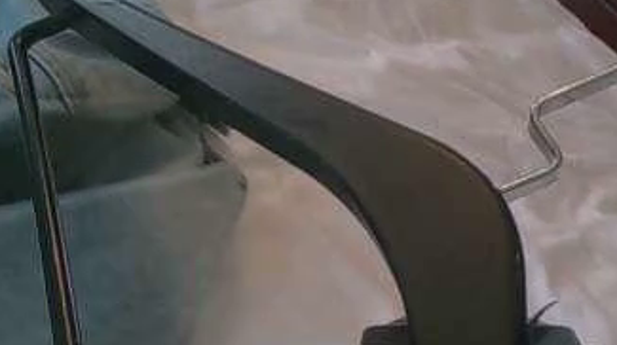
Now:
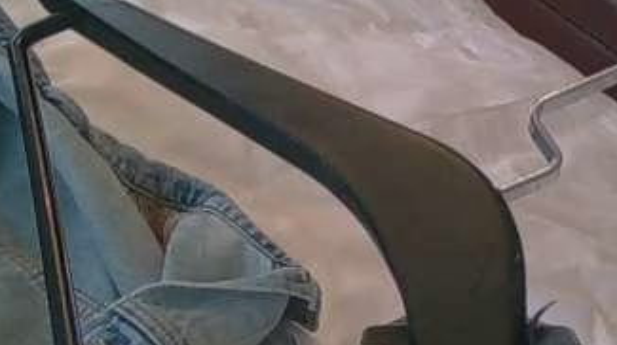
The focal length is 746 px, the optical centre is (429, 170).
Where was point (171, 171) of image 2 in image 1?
out of view
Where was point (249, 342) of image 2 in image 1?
[149, 103]
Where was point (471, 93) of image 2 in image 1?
out of view
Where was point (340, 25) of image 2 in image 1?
out of view
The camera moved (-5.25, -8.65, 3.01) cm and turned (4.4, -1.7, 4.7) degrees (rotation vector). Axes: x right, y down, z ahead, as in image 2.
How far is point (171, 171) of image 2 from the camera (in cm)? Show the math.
In image 1: out of view, so can't triangulate
Estimated depth ~ 54.3 cm
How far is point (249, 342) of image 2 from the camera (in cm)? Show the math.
In image 1: (149, 103)
Lens distortion: small
Without the rotation = (149, 103) rotated by (-4.4, 1.7, -4.7) degrees = (173, 183)
Shift in y = 183 - 342 = -159 px
Pixels from centre = 183 - 170 = 13 px
Depth = (focal length * move down - pixels from centre * move ahead) / shift = (746 * (-8.65) - 13 * 3.01) / (-159) = (-6452.9 - 39.13) / (-159) = -6492.03 / (-159) = 40.8 cm
